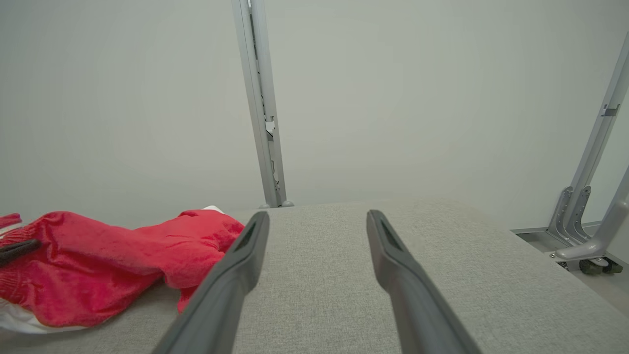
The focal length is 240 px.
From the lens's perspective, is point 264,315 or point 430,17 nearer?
point 264,315

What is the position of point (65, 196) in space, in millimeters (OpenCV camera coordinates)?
(-740, 64, 711)

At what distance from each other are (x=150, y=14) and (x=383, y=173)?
718 mm

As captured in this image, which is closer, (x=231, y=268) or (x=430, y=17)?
(x=231, y=268)

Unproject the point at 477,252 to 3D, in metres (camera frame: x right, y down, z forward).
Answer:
(0.215, 0.101, 0.312)

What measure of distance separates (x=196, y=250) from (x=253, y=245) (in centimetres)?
17.6

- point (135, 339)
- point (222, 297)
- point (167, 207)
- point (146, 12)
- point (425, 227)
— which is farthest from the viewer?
point (167, 207)

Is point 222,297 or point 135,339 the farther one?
point 135,339

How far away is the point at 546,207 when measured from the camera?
2.486ft

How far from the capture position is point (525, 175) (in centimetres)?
71.6

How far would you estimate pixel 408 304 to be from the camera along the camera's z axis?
0.066 meters

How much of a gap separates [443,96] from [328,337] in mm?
648

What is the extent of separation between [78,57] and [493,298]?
3.062ft

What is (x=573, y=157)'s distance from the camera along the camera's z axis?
0.690 metres

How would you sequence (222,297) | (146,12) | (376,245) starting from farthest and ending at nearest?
(146,12) > (376,245) > (222,297)

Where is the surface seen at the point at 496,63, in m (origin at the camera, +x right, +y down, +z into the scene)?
(0.473, -0.286, 0.609)

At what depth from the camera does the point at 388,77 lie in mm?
628

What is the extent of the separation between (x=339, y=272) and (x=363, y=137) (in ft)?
1.545

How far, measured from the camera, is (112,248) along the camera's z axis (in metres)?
0.232

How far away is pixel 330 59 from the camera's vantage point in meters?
0.614

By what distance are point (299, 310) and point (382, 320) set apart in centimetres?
7.9

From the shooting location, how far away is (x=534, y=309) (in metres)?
0.227

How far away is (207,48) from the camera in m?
0.595
